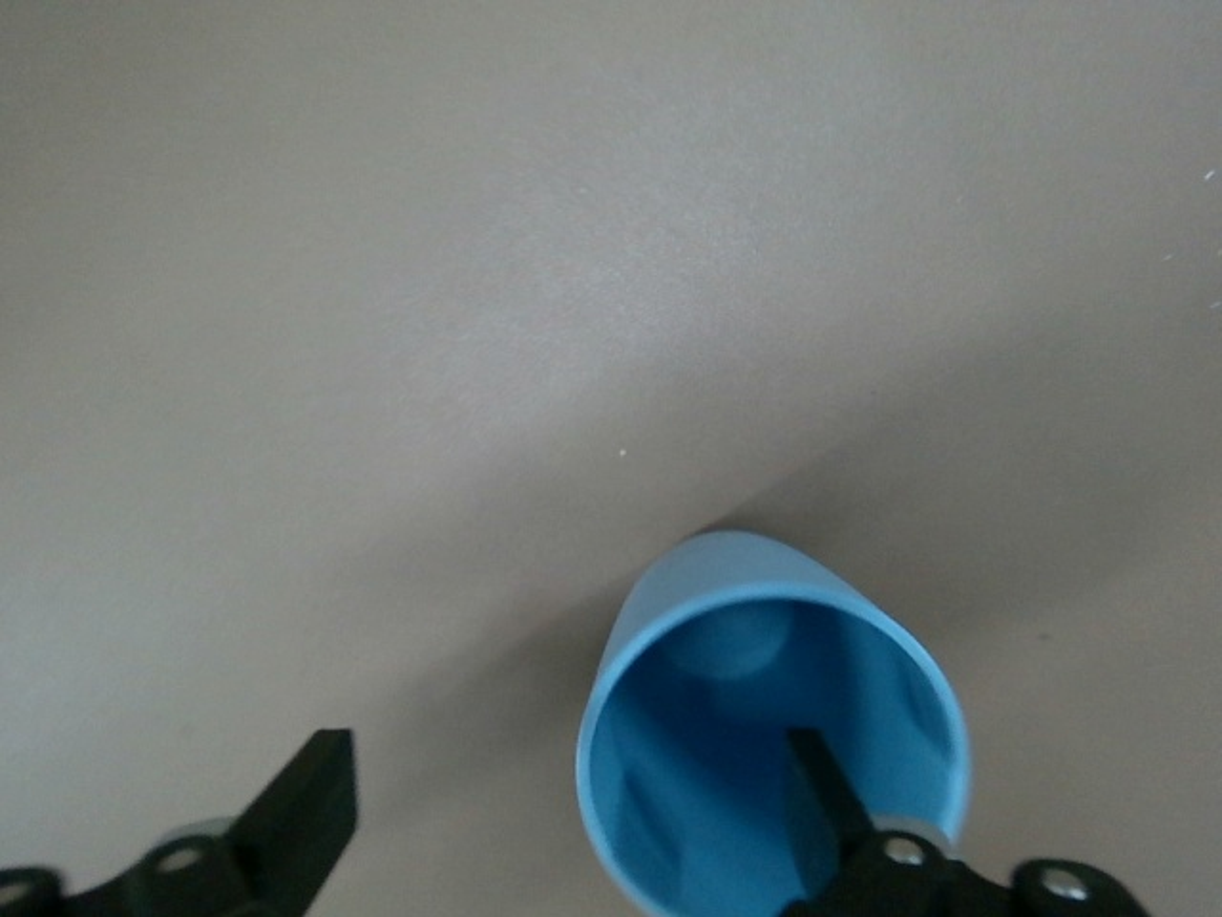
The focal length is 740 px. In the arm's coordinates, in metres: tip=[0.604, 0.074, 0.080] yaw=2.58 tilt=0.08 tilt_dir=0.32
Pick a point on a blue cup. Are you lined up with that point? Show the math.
Blue cup: at (739, 644)
Where the gripper would land: (570, 746)
Gap right in the image ≈ 0.047 m
Gap up in the image ≈ -0.011 m (measured parallel to the ground, though from here the point appears above the landing spot)
Image right, in the arm's axes = (cos(yaw), sin(yaw)) = (cos(2.58), sin(2.58)) = (-0.846, 0.533)
Image up, in the arm's axes = (-sin(yaw), cos(yaw)) = (-0.533, -0.846)
Move = gap right × image right + gap up × image up = 0.047 × (-0.846, 0.533) + (-0.011) × (-0.533, -0.846) = (-0.034, 0.034) m
Target = tip + move = (0.604, 0.074) + (-0.034, 0.034) = (0.570, 0.108) m
Length of the move = √((-0.034)² + 0.034²) = 0.048 m
Lined up (within 0.02 m)? 0.048 ≥ 0.02, so no
